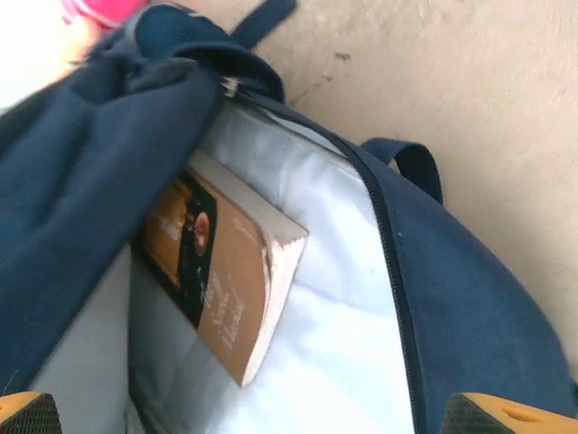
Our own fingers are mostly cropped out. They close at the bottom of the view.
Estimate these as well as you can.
lateral gap from the fingertips to the bag at pixel <17, 217>: Left: 0.09 m
forward end effector travel left to the bag at pixel <17, 217>: 0.09 m
